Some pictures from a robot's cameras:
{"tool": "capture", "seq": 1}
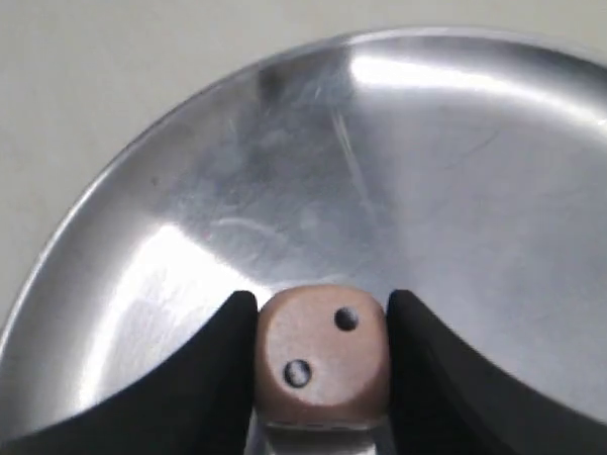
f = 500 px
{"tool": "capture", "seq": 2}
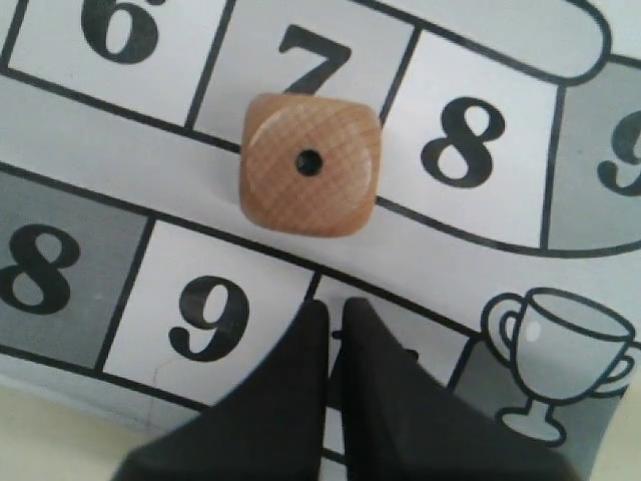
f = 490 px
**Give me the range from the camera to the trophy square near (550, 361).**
Estimated at 140 millimeters.

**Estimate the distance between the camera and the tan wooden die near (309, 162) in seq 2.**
103 millimeters.

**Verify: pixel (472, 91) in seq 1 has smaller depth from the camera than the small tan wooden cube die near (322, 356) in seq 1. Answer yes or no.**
no

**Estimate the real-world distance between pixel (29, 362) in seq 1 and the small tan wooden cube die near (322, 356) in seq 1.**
Straight line: 99 millimeters.

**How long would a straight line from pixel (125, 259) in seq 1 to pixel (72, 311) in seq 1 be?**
approx 22 millimeters

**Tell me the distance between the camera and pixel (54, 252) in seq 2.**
Around 130 millimeters.

